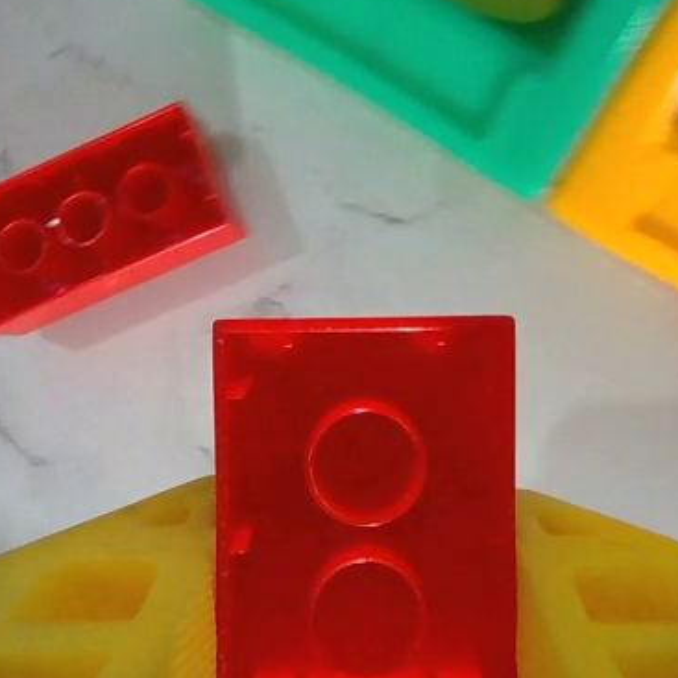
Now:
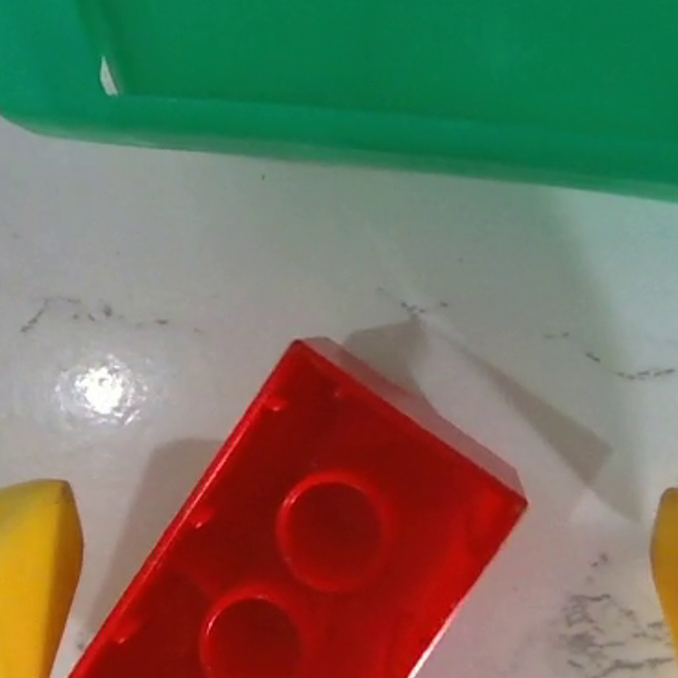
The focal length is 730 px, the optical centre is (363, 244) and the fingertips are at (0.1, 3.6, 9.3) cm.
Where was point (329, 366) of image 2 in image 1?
[187, 118]
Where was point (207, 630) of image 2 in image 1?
[66, 201]
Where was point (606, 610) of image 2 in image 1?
[276, 310]
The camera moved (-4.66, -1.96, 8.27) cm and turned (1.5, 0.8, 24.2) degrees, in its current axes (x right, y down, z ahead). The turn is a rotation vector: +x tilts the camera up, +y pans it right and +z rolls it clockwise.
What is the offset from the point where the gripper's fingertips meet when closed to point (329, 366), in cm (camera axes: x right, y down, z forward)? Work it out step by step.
Match in image 1: (187, 118)
Lens distortion: small
Corrected for the turn = (187, 118) rotated by (-1.5, -0.8, -24.2) degrees = (145, 222)
Parallax in x = 145 - 329 = -184 px
Pixels from centre = 145 - 363 = -218 px
Depth = (focal length * move right - pixels from centre * move ahead) / parallax = (730 * (-4.66) - (-218) * 8.27) / (-184) = (-3401.8 - (-1802.86)) / (-184) = -1598.94 / (-184) = 8.7 cm
Right of the camera = (x - centre x) * depth / focal length = (329 - 363) * 8.7 / 730 = -0.4 cm
Down from the camera = (y - centre y) * depth / focal length = (366 - 244) * 8.7 / 730 = 1.5 cm
Offset = (right, down, depth) - fingertips = (-0.4, 1.5, 8.7) - (0.1, 3.6, 9.3) = (-0.5, -2.1, -0.6) cm
If I closed now, would that point be between the fingertips? no
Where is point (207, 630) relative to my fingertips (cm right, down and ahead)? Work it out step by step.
Match in image 1: (66, 201)
Lens distortion: small
Corrected for the turn = (66, 201) rotated by (-1.5, -0.8, -24.2) degrees = (67, 348)
Parallax in y = 348 - 630 = -282 px
Pixels from centre = 348 - 244 = 104 px
Depth = (focal length * move down - pixels from centre * move ahead) / parallax = (730 * (-1.96) - 104 * 8.27) / (-282) = (-1430.8 - 860.08) / (-282) = -2290.88 / (-282) = 8.1 cm
Right of the camera = (x - centre x) * depth / focal length = (207 - 363) * 8.1 / 730 = -1.7 cm
Down from the camera = (y - centre y) * depth / focal length = (630 - 244) * 8.1 / 730 = 4.3 cm
Offset = (right, down, depth) - fingertips = (-1.7, 4.3, 8.1) - (0.1, 3.6, 9.3) = (-1.8, 0.7, -1.2) cm
If I closed now, would that point be between the fingertips? yes
